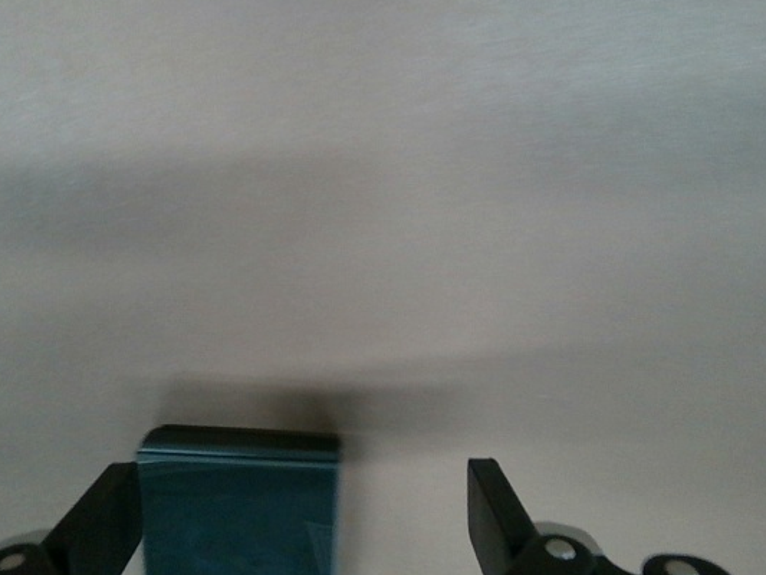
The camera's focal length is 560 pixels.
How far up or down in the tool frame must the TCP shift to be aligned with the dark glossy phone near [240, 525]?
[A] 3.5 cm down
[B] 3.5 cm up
A

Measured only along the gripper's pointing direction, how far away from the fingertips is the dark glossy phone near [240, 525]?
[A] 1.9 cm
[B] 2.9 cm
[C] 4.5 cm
B

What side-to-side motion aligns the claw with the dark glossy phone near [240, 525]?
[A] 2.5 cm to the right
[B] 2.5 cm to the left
B

